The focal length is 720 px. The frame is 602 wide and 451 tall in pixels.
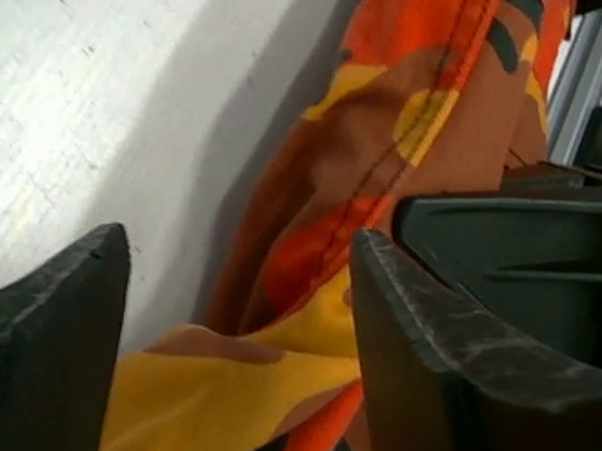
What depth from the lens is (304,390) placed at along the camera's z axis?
0.188 meters

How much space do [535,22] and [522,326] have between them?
3.76 inches

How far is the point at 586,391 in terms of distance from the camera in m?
0.071

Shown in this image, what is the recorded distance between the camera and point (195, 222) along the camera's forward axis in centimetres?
26.3

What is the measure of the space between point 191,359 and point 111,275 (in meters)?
0.068

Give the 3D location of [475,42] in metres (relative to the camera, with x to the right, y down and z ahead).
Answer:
(0.052, -0.055, 0.212)

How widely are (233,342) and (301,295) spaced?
0.88 inches

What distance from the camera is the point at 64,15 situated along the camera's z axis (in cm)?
21.8

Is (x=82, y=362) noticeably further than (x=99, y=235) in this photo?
No

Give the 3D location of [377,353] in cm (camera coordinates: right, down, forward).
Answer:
(1.1, 1.9, 11.0)

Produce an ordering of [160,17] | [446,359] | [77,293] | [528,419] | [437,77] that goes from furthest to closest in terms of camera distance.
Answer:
[160,17]
[437,77]
[77,293]
[446,359]
[528,419]

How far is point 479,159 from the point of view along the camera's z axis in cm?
21.1

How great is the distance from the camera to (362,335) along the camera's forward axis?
12.6 cm

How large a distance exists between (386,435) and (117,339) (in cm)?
5.8

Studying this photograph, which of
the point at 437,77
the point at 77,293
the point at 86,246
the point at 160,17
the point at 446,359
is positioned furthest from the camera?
the point at 160,17

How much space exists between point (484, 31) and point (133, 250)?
135mm

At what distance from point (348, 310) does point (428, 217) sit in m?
0.034

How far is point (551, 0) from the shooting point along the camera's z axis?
250 millimetres

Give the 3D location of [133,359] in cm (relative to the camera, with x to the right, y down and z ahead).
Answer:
(-4.7, 3.7, 20.2)

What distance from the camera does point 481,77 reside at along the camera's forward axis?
212mm

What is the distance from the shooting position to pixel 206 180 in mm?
264

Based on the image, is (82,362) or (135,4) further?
(135,4)

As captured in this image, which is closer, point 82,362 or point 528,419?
point 528,419
